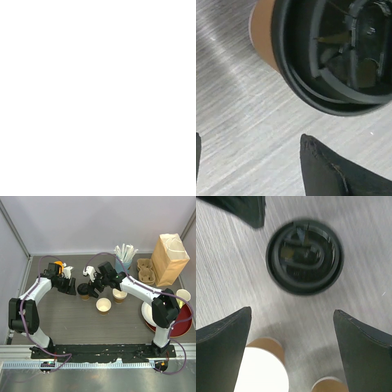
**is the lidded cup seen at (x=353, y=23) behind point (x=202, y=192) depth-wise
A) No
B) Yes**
A

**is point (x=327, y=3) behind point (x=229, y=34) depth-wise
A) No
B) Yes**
A

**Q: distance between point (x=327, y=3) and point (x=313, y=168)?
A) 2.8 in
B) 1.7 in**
A

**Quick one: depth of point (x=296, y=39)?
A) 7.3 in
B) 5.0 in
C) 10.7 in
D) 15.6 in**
B

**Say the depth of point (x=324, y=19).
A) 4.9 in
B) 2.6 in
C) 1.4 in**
A

